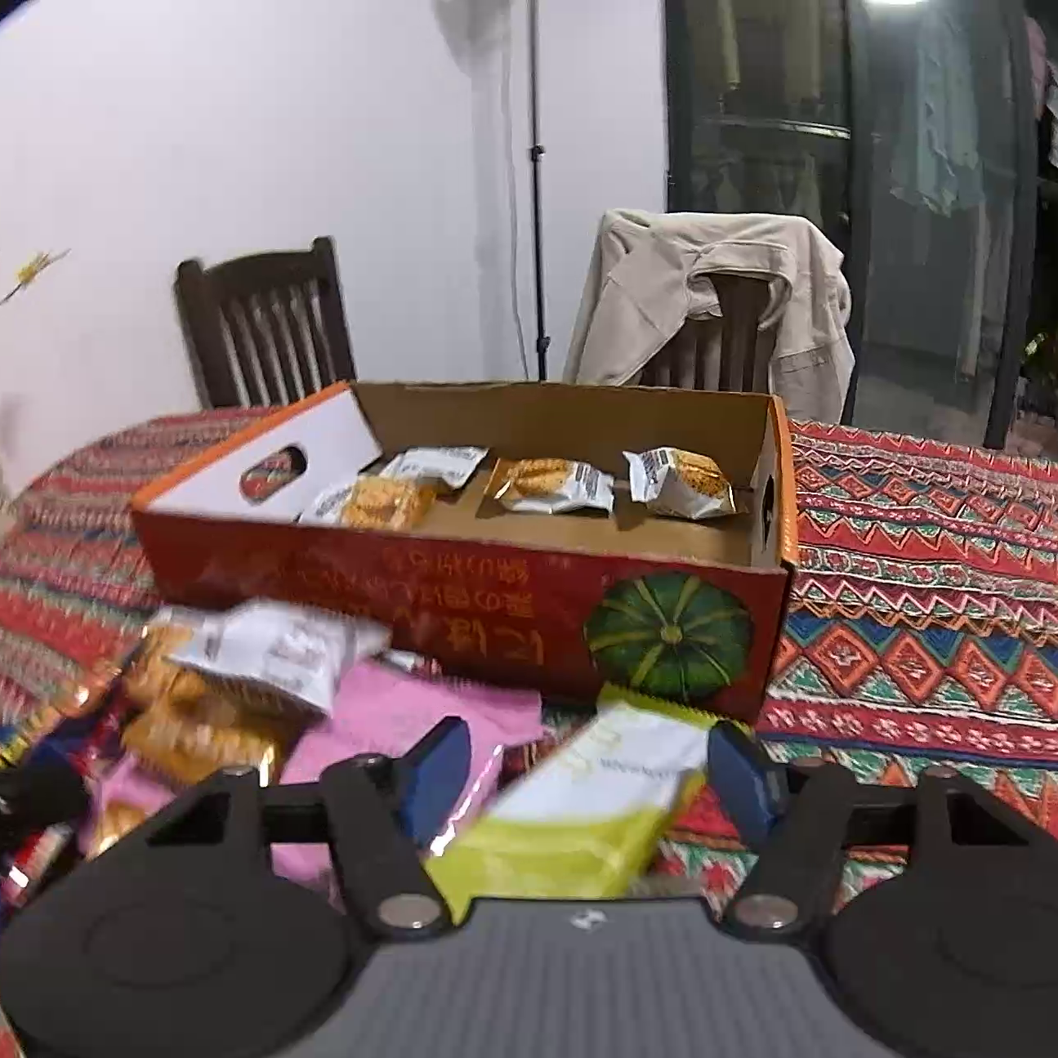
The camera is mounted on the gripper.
Question: Would a depth camera at this viewpoint give the snack packet @ column 672, row 481 a greater depth reading than the pink packet @ column 386, row 709?
Answer: Yes

Question: For which would a laser rangefinder at the camera measure a longer light flight time: the snack packet @ column 672, row 481 or the pink packet @ column 386, row 709?
Answer: The snack packet

Question: If a tracker's offset is estimated x minus true x (rightward positive), and it put the estimate on the snack packet @ column 672, row 481 when the truth was the pink packet @ column 386, row 709, is the offset negative or positive?
Answer: Positive

Question: Picture this frame reflected across its vertical center line. On which side of the pink packet @ column 386, row 709, left or right, does the snack packet @ column 672, row 481 land?
Answer: Left

